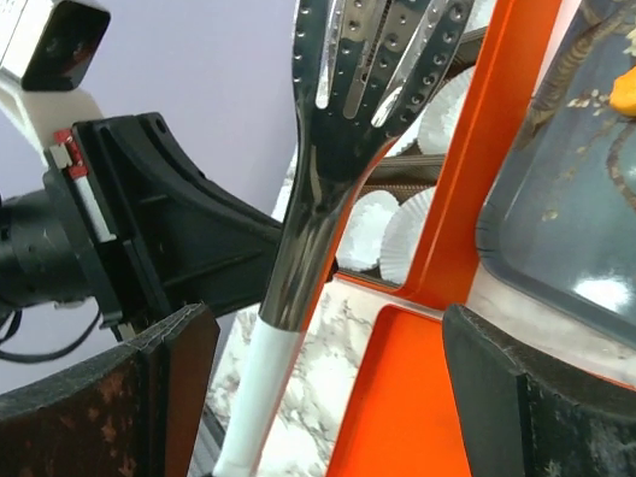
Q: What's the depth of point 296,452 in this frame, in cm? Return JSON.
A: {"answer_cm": 46.3}
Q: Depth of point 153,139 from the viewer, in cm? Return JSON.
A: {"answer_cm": 23.0}
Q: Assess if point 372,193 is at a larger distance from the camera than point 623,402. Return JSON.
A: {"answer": true}
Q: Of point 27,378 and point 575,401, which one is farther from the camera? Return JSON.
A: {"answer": "point 27,378"}
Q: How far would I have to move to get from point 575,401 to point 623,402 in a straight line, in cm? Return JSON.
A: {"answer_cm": 0.7}
